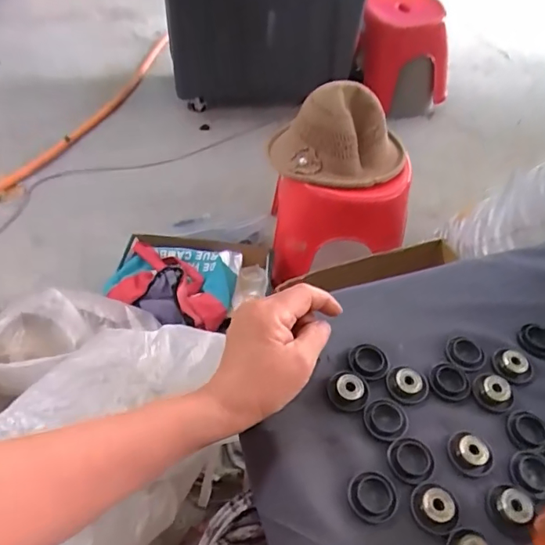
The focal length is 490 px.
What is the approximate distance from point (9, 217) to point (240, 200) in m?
0.615

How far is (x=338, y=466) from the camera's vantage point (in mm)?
353

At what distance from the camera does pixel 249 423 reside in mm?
347

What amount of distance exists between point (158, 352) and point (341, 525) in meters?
0.303

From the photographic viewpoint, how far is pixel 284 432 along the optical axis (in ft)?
1.188

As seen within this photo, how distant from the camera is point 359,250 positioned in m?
0.932

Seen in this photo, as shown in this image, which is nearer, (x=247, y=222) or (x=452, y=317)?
(x=452, y=317)

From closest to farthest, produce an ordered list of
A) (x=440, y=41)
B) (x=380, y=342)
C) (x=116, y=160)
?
1. (x=380, y=342)
2. (x=116, y=160)
3. (x=440, y=41)

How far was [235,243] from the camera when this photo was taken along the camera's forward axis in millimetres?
1063

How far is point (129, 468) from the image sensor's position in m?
0.319

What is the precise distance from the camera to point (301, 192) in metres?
0.990

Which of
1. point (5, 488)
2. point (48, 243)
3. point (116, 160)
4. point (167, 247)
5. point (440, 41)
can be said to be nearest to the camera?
point (5, 488)

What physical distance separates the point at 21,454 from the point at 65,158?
122.8 cm

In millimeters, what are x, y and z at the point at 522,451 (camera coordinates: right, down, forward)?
(191, 136, 371)

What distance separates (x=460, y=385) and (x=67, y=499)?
30.5cm

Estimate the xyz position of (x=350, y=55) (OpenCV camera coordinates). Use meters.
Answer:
(0.281, -0.785, 1.759)

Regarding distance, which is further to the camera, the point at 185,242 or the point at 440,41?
the point at 440,41

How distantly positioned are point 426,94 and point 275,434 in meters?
1.649

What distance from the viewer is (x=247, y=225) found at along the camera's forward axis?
1041mm

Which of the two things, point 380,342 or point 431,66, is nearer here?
point 380,342

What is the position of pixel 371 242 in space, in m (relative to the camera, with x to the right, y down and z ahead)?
(0.209, -0.063, 1.026)

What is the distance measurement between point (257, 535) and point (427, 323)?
0.234 meters

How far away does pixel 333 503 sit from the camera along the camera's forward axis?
0.337m
